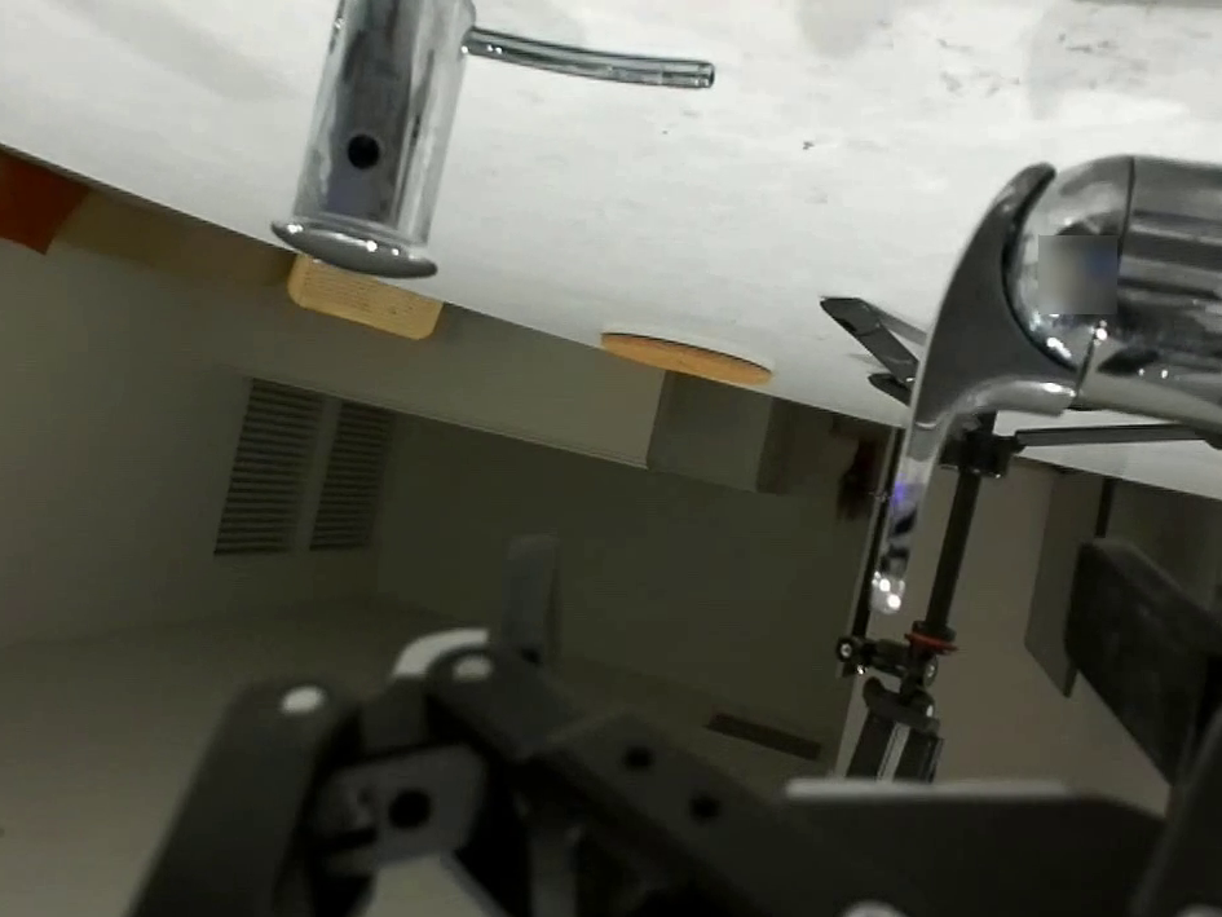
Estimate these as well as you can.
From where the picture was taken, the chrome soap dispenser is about 8.2 inches away.
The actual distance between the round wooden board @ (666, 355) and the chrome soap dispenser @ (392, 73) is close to 32.0 inches.
